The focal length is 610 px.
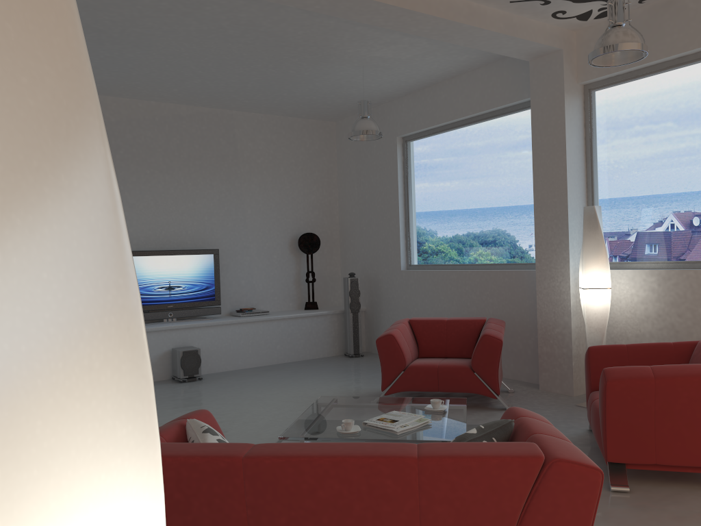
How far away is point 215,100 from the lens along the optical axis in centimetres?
791

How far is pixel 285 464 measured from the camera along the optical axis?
2048mm

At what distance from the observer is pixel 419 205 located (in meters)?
8.04

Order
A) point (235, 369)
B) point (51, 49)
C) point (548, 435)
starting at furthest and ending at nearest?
point (235, 369)
point (548, 435)
point (51, 49)

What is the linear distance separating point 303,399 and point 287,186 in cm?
385

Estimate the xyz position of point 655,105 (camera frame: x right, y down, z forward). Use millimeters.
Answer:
(2699, -1396, 5372)

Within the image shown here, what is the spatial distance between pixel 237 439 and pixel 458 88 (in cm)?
475

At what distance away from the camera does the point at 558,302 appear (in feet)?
19.3

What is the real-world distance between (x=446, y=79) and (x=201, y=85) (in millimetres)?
2934

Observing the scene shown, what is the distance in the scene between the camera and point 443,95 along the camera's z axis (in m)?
7.41

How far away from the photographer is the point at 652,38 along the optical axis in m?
5.25

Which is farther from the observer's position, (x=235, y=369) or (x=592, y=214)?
(x=235, y=369)

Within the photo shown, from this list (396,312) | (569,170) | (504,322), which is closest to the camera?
(569,170)

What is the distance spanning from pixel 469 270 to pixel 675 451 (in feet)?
12.5

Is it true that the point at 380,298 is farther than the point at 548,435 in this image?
Yes

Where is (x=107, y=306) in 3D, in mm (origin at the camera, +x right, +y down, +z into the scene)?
(-205, 37, 510)

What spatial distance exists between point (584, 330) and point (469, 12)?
3134 mm

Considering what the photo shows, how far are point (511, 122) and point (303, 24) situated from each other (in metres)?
2.61

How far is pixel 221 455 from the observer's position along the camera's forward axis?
2088 mm

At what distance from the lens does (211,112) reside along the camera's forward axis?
830 cm

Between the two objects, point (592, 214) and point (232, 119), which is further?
point (232, 119)

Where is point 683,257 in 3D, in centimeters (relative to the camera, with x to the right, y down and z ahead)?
(286, -5, 522)

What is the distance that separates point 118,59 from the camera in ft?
20.4
